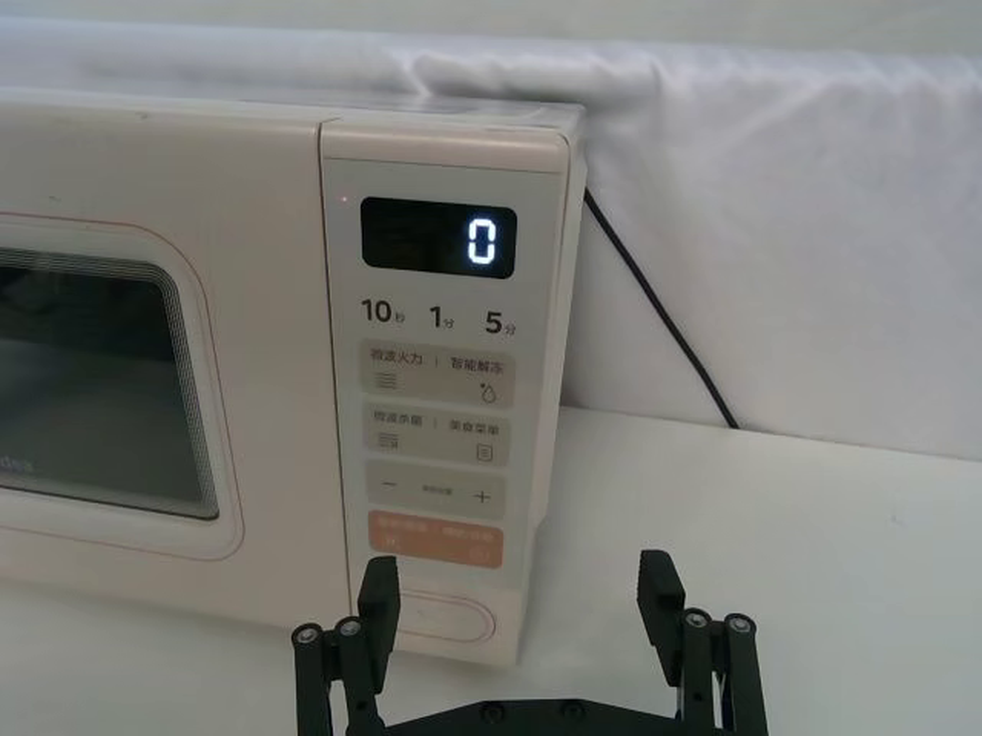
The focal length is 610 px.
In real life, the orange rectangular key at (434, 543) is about six centimetres long.
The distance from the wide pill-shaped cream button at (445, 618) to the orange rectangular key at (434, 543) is five centimetres.
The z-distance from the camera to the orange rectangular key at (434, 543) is twenty-seven centimetres.
